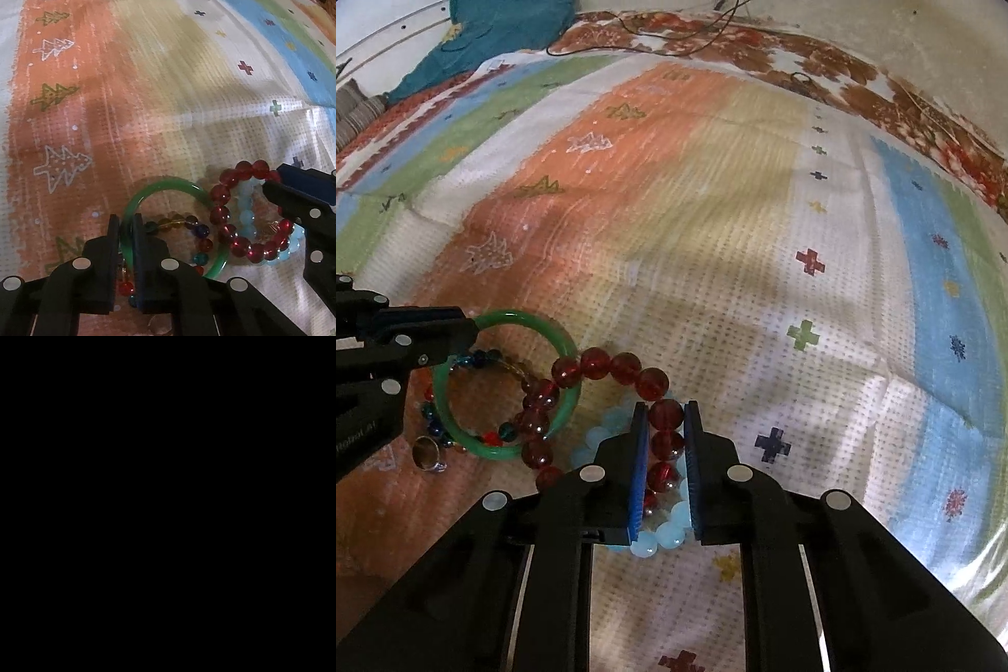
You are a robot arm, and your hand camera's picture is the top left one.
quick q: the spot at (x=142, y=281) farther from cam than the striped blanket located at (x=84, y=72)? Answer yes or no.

No.

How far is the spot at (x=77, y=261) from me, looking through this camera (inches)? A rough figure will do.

3

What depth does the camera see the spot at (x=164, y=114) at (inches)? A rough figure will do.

7

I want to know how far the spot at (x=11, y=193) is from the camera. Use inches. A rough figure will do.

5

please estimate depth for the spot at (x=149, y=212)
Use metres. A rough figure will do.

0.14

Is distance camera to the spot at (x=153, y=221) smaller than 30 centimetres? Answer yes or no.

Yes.

